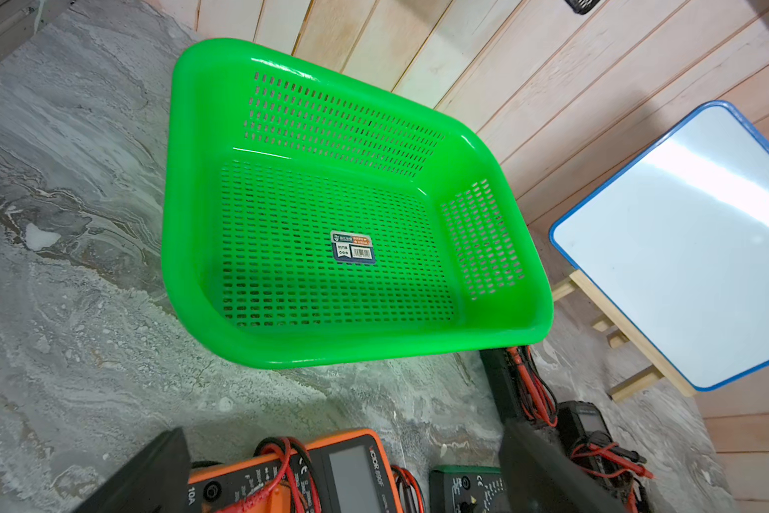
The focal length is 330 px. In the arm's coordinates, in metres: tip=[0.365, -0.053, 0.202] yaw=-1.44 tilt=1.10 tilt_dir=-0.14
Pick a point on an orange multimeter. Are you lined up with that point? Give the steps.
Orange multimeter: at (339, 493)
Where the gripper would land if lowered straight down: (230, 459)
Error right in the picture ≈ 0.073 m
Error up in the picture ≈ -0.018 m
Picture right, in the arm's axes = (cos(yaw), sin(yaw)) = (cos(-1.44), sin(-1.44)) = (0.130, -0.991)
Picture up, in the arm's axes = (-sin(yaw), cos(yaw)) = (0.991, 0.130)
Move = error right · picture right + error up · picture up = 0.073 · (0.130, -0.991) + (-0.018) · (0.991, 0.130) = (-0.008, -0.075) m
Goal = tip + move = (0.365, -0.053) + (-0.008, -0.075) = (0.357, -0.128) m
Length of the move = √((-0.008)² + (-0.075)²) = 0.075 m
Lined up (within 0.02 m)? 0.075 ≥ 0.02, so no
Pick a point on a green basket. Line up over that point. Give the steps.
Green basket: at (196, 193)
Where the gripper would land if lowered straight down: (230, 459)
Error right in the picture ≈ -0.058 m
Error up in the picture ≈ 0.138 m
Picture right, in the arm's axes = (cos(yaw), sin(yaw)) = (cos(-1.44), sin(-1.44)) = (0.130, -0.991)
Picture up, in the arm's axes = (-sin(yaw), cos(yaw)) = (0.991, 0.130)
Move = error right · picture right + error up · picture up = -0.058 · (0.130, -0.991) + 0.138 · (0.991, 0.130) = (0.129, 0.075) m
Goal = tip + move = (0.365, -0.053) + (0.129, 0.075) = (0.494, 0.022) m
Length of the move = √(0.129² + 0.075²) = 0.149 m
Lined up to begin with (within 0.02 m)? 0.149 ≥ 0.02, so no
